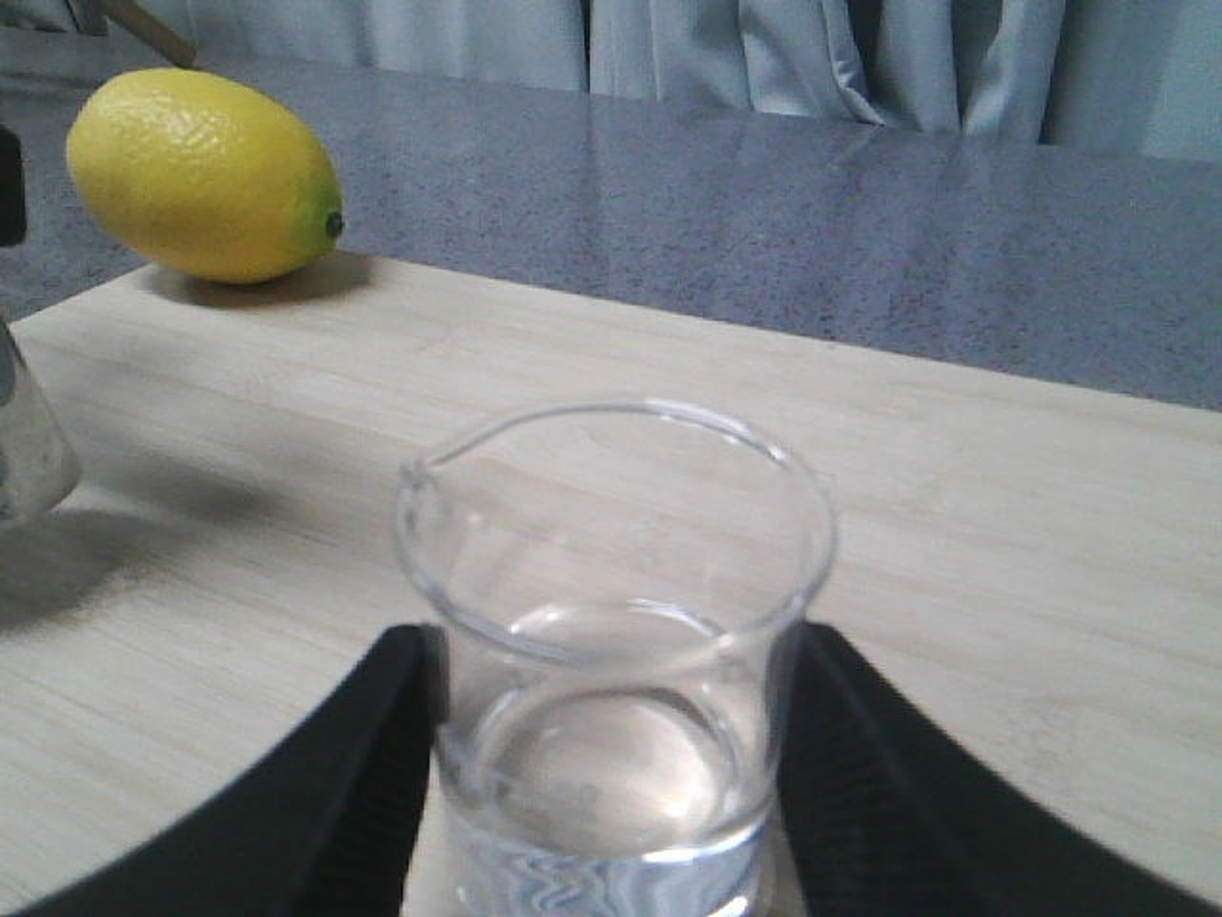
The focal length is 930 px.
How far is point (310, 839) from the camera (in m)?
0.070
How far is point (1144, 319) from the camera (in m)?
0.324
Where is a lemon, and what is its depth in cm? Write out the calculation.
Position in the image: (193, 167)
Edge pixels: (172, 266), (242, 84)
Size in the image = √((242 - 172)² + (266 - 84)²) = 195 px
Real size ≈ 6.1 cm
Depth = focal length × real size / size in the image = 930 × 6.1 / 195 = 29.1 cm
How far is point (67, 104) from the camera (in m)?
0.626
